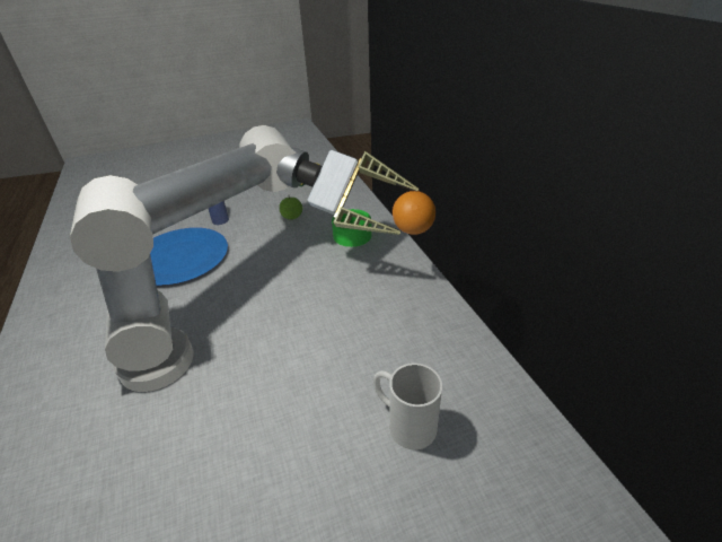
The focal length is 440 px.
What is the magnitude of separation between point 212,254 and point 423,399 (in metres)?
0.620

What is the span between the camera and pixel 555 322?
3.496 feet

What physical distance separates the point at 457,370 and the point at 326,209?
37.6 centimetres

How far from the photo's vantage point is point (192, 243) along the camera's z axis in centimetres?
108.2

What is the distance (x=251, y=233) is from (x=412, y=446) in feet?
2.271

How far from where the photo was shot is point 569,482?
1.957 feet

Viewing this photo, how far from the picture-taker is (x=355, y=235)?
1.031 m

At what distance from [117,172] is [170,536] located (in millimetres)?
1227

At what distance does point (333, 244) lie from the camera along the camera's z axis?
41.80 inches

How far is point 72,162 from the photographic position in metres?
1.511

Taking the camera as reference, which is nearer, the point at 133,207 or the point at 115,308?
the point at 133,207

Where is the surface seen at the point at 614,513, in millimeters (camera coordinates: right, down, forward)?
(327, 312, 564)

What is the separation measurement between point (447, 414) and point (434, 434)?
0.051m

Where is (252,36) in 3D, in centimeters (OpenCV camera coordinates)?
(-38.1, -81.9, 152.9)

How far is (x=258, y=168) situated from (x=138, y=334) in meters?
0.346

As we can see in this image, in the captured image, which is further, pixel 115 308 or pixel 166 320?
pixel 166 320

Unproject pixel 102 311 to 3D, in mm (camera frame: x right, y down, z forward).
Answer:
(-537, 83, 906)

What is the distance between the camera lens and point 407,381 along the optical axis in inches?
25.63

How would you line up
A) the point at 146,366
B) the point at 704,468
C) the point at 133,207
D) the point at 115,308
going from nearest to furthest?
the point at 133,207
the point at 115,308
the point at 146,366
the point at 704,468

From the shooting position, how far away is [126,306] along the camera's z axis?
0.659 meters

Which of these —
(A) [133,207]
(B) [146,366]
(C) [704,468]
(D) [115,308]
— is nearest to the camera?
(A) [133,207]

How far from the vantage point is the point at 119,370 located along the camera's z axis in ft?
2.411
